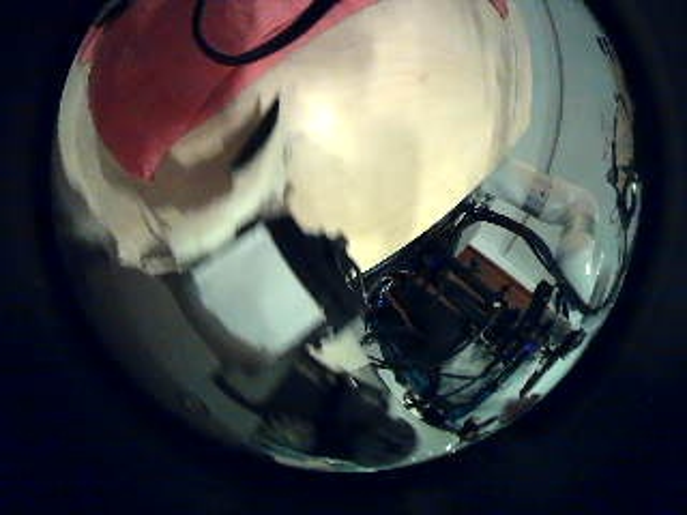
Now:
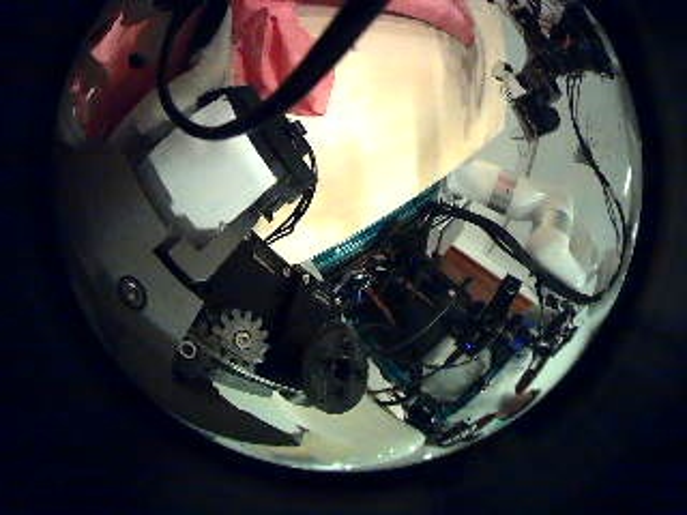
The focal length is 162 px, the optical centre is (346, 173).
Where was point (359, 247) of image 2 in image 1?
[392, 256]
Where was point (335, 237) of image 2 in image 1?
[381, 255]
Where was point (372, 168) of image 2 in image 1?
[431, 173]
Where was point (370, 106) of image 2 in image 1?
[436, 95]
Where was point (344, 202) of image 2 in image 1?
[397, 216]
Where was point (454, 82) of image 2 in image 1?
[499, 76]
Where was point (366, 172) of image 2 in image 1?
[424, 179]
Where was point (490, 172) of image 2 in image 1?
[525, 173]
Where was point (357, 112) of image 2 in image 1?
[424, 102]
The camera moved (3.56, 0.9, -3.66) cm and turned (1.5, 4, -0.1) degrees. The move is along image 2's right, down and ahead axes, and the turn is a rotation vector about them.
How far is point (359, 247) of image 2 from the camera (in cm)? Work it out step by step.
Same point in image 1: (392, 256)
Lens distortion: too large to triangulate
Estimated depth ≈ 29.5 cm
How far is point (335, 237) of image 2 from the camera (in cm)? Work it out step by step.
Same point in image 1: (381, 255)
Lens distortion: small
With the camera's turn undone = (381, 255) rotated by (-1.5, -4, 0.1) degrees = (370, 259)
Parallax in x = 370 − 335 = 35 px
Pixels from centre = 370 − 346 = 24 px
Depth = (focal length × move right − pixels from centre × move ahead) ÷ parallax = (162 × 3.56 − 24 × (-3.66)) ÷ 35 = (576.72 − (-87.84)) ÷ 35 = 664.56 ÷ 35 = 19.0 cm
